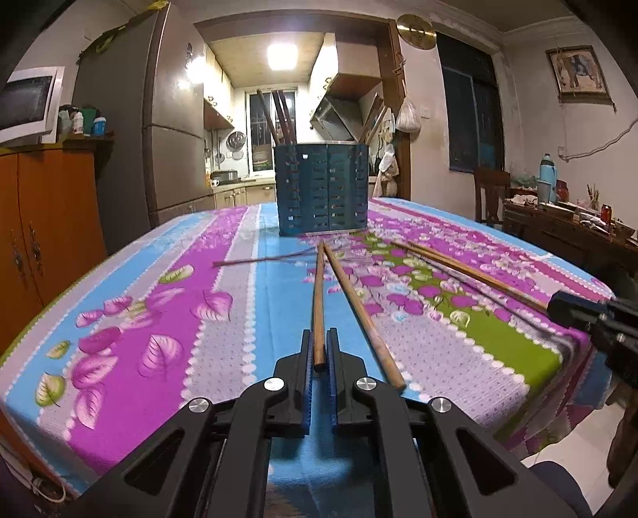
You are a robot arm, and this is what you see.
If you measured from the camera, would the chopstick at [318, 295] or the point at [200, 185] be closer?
Closer: the chopstick at [318, 295]
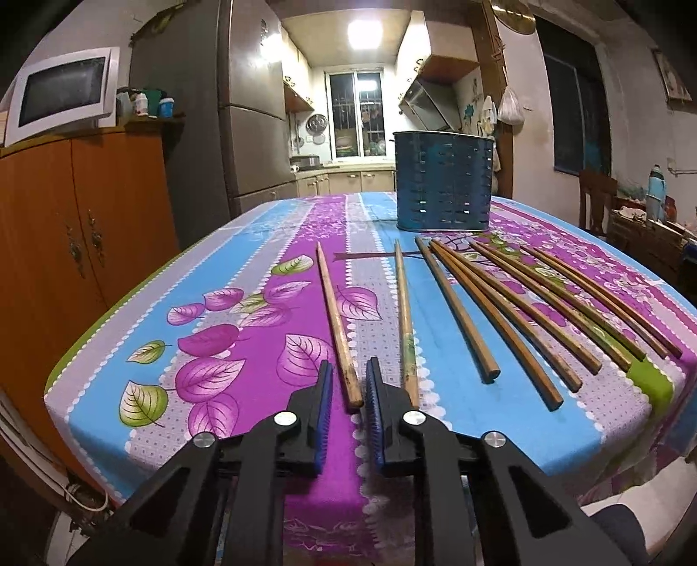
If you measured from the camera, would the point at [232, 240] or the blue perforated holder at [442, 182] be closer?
Closer: the blue perforated holder at [442, 182]
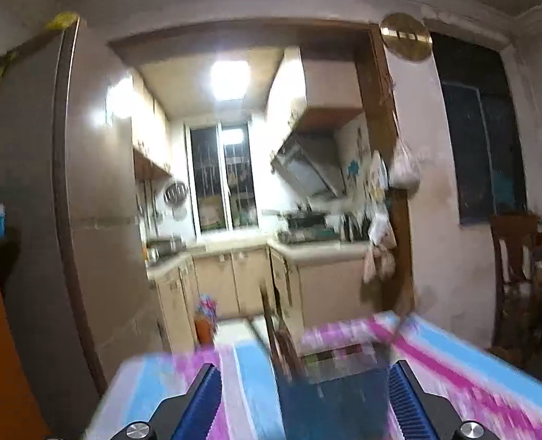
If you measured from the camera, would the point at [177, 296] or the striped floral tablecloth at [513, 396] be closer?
Closer: the striped floral tablecloth at [513, 396]
